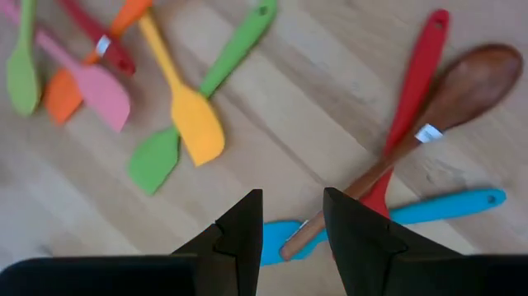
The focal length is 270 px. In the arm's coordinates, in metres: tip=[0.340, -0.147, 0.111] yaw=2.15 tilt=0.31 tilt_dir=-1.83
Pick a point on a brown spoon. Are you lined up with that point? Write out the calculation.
Brown spoon: at (449, 103)
Spot straight below the gripper: (308, 157)
Error right in the picture ≈ 0.093 m
Error up in the picture ≈ 0.041 m
Picture right, in the arm's axes = (cos(yaw), sin(yaw)) = (cos(2.15), sin(2.15)) = (-0.547, 0.837)
Picture up, in the arm's axes = (-sin(yaw), cos(yaw)) = (-0.837, -0.547)
Move = error right · picture right + error up · picture up = 0.093 · (-0.547, 0.837) + 0.041 · (-0.837, -0.547) = (-0.085, 0.055) m
Goal = tip + move = (0.340, -0.147) + (-0.085, 0.055) = (0.255, -0.092) m
Distance to move = √((-0.085)² + 0.055²) = 0.101 m
Lined up (within 0.02 m)? 0.101 ≥ 0.02, so no
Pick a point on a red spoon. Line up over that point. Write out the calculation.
Red spoon: at (412, 98)
Spot straight below the gripper: (308, 157)
Error right in the picture ≈ 0.073 m
Error up in the picture ≈ 0.046 m
Picture right, in the arm's axes = (cos(yaw), sin(yaw)) = (cos(2.15), sin(2.15)) = (-0.547, 0.837)
Picture up, in the arm's axes = (-sin(yaw), cos(yaw)) = (-0.837, -0.547)
Move = error right · picture right + error up · picture up = 0.073 · (-0.547, 0.837) + 0.046 · (-0.837, -0.547) = (-0.078, 0.036) m
Goal = tip + move = (0.340, -0.147) + (-0.078, 0.036) = (0.262, -0.111) m
Distance to move = √((-0.078)² + 0.036²) = 0.086 m
Lined up to begin with (within 0.02 m)? 0.086 ≥ 0.02, so no
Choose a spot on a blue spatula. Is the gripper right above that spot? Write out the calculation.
Blue spatula: at (429, 209)
Spot straight below the gripper: (308, 157)
Error right in the picture ≈ 0.091 m
Error up in the picture ≈ -0.037 m
Picture right, in the arm's axes = (cos(yaw), sin(yaw)) = (cos(2.15), sin(2.15)) = (-0.547, 0.837)
Picture up, in the arm's axes = (-sin(yaw), cos(yaw)) = (-0.837, -0.547)
Move = error right · picture right + error up · picture up = 0.091 · (-0.547, 0.837) + (-0.037) · (-0.837, -0.547) = (-0.019, 0.096) m
Goal = tip + move = (0.340, -0.147) + (-0.019, 0.096) = (0.321, -0.051) m
Distance to move = √((-0.019)² + 0.096²) = 0.098 m
Lined up (within 0.02 m)? 0.098 ≥ 0.02, so no
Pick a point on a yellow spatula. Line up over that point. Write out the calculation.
Yellow spatula: at (185, 103)
Spot straight below the gripper: (308, 157)
Error right in the picture ≈ -0.102 m
Error up in the picture ≈ 0.045 m
Picture right, in the arm's axes = (cos(yaw), sin(yaw)) = (cos(2.15), sin(2.15)) = (-0.547, 0.837)
Picture up, in the arm's axes = (-sin(yaw), cos(yaw)) = (-0.837, -0.547)
Move = error right · picture right + error up · picture up = -0.102 · (-0.547, 0.837) + 0.045 · (-0.837, -0.547) = (0.018, -0.110) m
Goal = tip + move = (0.340, -0.147) + (0.018, -0.110) = (0.358, -0.257) m
Distance to move = √(0.018² + (-0.110)²) = 0.111 m
Lined up to begin with (within 0.02 m)? 0.111 ≥ 0.02, so no
